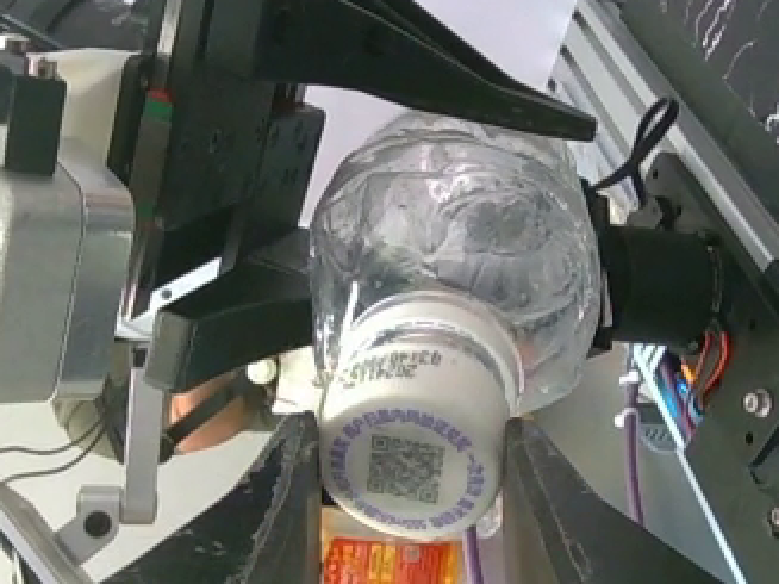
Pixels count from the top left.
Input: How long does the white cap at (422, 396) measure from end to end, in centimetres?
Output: At full length, the white cap at (422, 396) measures close to 4.0 centimetres.
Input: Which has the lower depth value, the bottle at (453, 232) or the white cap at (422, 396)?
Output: The bottle at (453, 232) and the white cap at (422, 396) differ in depth, and the closer of them is the white cap.
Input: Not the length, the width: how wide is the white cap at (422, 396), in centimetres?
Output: The white cap at (422, 396) measures 2.7 centimetres across.
